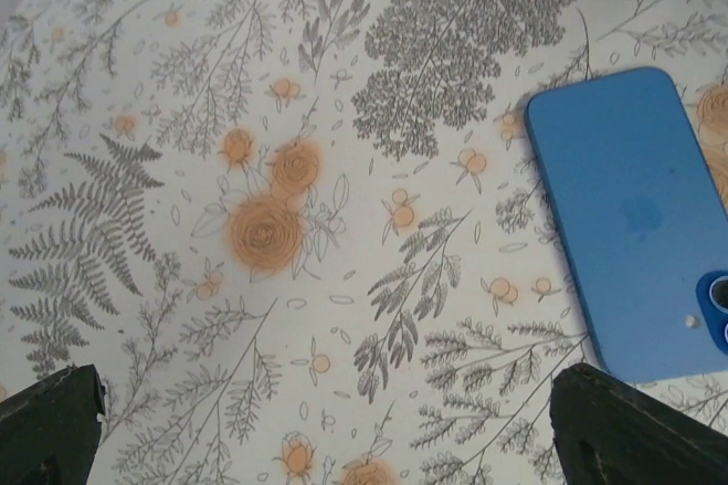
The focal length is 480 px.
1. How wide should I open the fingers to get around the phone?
Roughly 2.9 in
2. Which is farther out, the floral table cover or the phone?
The floral table cover
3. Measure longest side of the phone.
Roughly 5.7 in
